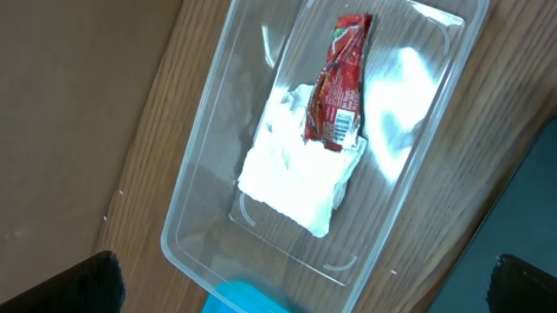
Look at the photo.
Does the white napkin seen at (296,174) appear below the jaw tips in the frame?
no

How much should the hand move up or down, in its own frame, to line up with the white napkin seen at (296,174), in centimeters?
12.8 cm down

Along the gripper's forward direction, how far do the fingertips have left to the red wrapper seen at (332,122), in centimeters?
~25.6 cm

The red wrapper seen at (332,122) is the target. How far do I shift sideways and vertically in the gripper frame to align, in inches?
1.0 in right, 2.6 in down

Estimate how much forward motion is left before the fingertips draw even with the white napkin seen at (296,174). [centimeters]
~26.5 cm

